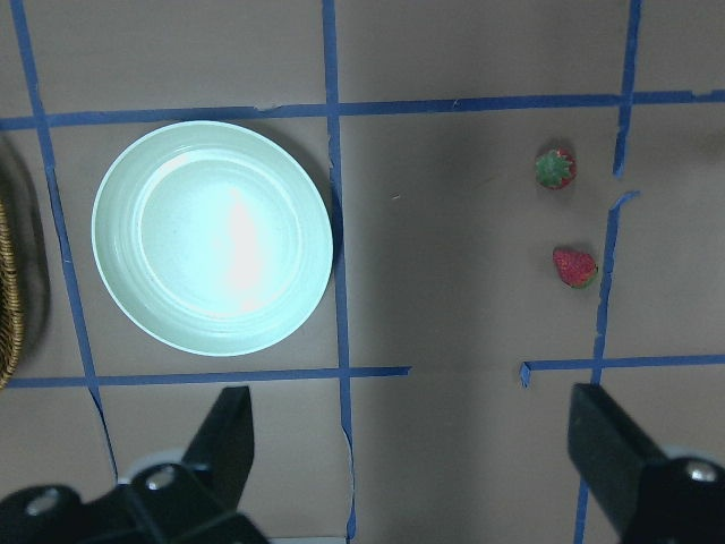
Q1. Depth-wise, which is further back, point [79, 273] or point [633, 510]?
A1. Point [79, 273]

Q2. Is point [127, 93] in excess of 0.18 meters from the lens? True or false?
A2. True

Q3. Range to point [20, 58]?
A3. 0.417 meters

